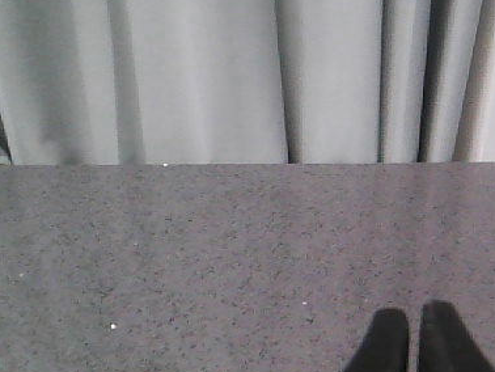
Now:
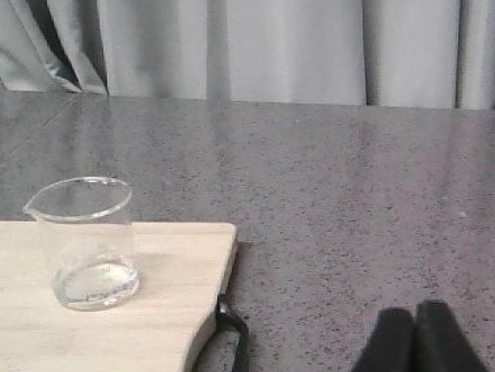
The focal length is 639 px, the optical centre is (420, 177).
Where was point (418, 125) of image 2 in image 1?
[341, 190]
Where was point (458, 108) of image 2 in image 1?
[382, 161]
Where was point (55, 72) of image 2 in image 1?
out of view
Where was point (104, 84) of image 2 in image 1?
[6, 153]
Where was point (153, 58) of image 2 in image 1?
[58, 125]
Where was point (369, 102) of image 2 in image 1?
[291, 160]
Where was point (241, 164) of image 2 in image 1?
[159, 265]
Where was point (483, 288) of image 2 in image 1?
out of view
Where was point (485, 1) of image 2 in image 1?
[405, 64]
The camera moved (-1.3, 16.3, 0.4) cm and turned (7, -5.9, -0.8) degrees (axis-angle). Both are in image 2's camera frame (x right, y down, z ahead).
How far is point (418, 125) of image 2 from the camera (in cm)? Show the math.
In image 1: (341, 190)
Lens distortion: small
Without the rotation = (341, 190) rotated by (-7, 5.9, 0.8) degrees = (406, 268)
Parallax in y = 268 − 125 = 143 px
Pixels from centre = 268 − 177 = 91 px
Depth = (focal length × move down − pixels from centre × move ahead) ÷ parallax = (639 × 16.3 − 91 × 0.4) ÷ 143 = (10415.7 − 36.4) ÷ 143 = 10379.3 ÷ 143 = 72.6 cm
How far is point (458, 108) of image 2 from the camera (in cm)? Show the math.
In image 1: (382, 161)
Lens distortion: small
Without the rotation = (382, 161) rotated by (-7, 5.9, 0.8) degrees = (448, 239)
Parallax in y = 239 − 108 = 131 px
Pixels from centre = 239 − 177 = 62 px
Depth = (focal length × move down − pixels from centre × move ahead) ÷ parallax = (639 × 16.3 − 62 × 0.4) ÷ 131 = (10415.7 − 24.8) ÷ 131 = 10390.9 ÷ 131 = 79.3 cm
